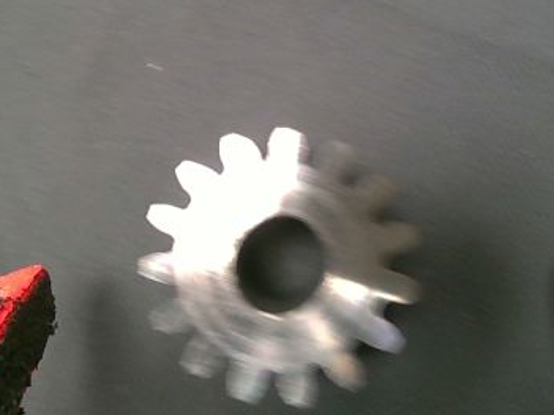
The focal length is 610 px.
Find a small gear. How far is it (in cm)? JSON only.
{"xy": [259, 190], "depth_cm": 10.6}
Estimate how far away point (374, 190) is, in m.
0.109
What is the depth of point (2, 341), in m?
0.079
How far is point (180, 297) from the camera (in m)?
0.105
